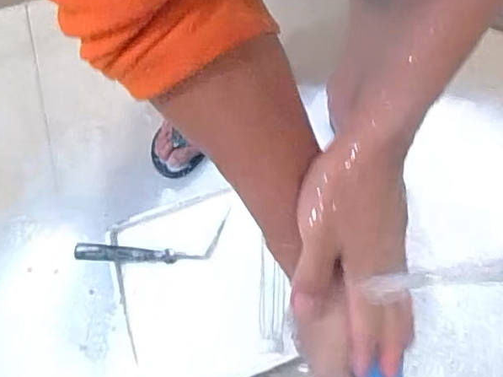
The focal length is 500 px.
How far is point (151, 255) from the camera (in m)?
0.76
